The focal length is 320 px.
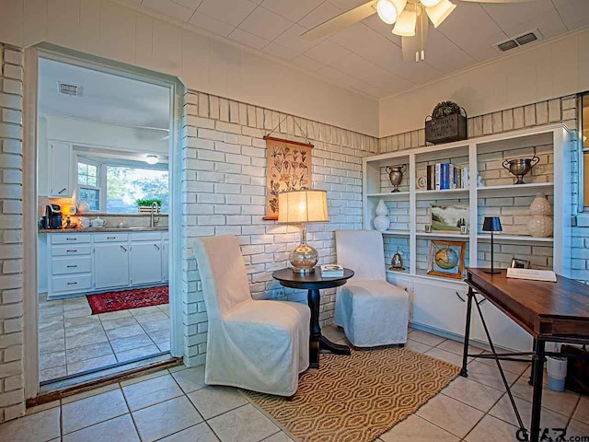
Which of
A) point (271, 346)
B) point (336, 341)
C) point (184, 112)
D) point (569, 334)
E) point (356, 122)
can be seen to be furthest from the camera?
point (356, 122)

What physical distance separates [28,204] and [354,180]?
9.70 feet

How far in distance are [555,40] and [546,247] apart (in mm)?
1695

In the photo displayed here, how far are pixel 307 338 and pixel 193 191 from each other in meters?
1.41

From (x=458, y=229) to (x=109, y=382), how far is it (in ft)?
10.7

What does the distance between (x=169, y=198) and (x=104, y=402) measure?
1438 millimetres

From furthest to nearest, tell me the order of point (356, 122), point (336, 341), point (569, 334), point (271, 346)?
point (356, 122), point (336, 341), point (271, 346), point (569, 334)

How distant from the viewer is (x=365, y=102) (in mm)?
3848

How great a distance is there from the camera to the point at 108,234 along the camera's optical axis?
15.6 feet

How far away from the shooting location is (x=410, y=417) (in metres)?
1.87

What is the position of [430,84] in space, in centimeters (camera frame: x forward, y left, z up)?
(346, -146, 147)

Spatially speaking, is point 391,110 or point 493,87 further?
point 391,110

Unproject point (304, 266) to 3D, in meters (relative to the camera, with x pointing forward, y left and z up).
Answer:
(2.73, -0.08, -0.39)

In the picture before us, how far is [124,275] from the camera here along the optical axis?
16.1 feet

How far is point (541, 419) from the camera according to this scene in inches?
72.7

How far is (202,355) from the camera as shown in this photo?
2.55m

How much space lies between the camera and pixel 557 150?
7.91 ft

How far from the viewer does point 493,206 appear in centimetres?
305

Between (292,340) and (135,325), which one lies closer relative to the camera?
(292,340)

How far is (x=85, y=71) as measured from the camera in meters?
3.09

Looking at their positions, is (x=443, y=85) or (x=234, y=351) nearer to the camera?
(x=234, y=351)

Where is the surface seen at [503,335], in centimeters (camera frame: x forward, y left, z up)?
(268, -174, -95)

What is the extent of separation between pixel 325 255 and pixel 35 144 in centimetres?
254
